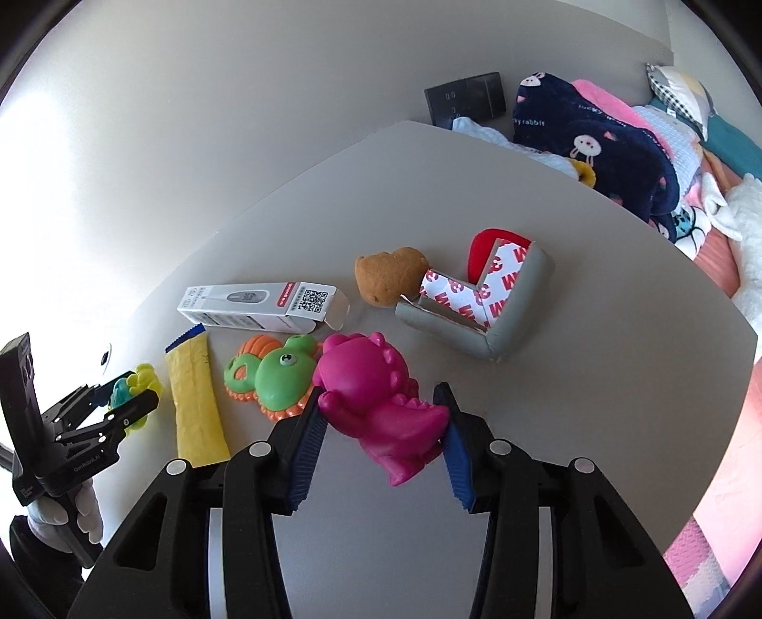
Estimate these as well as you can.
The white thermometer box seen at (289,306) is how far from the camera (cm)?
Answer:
17.3 centimeters.
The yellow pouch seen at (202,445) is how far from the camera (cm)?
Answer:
14.7 centimeters.
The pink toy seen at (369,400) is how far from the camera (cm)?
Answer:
10.4 centimeters.
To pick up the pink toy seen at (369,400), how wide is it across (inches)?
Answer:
1.3 inches.
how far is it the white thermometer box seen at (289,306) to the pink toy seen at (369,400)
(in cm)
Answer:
9.4 centimeters.
